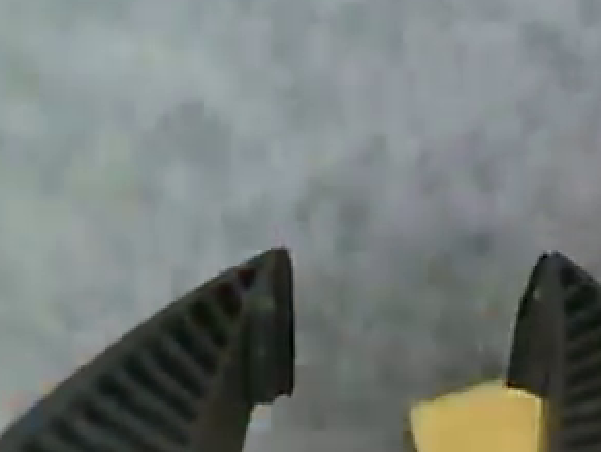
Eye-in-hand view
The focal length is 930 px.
The distance between the lens and pixel column 118, row 228 is 0.146 meters.
Of the two, pixel column 279, row 120 and pixel column 170, row 399, the farther is pixel column 279, row 120.
Taking depth into account, pixel column 170, row 399 and pixel column 343, row 89 are 0.066 meters apart.
From the viewpoint of this photo, pixel column 343, row 89 is 0.148 meters away.
Seen from the camera, pixel column 259, row 440 lies at a depth of 0.144 meters.
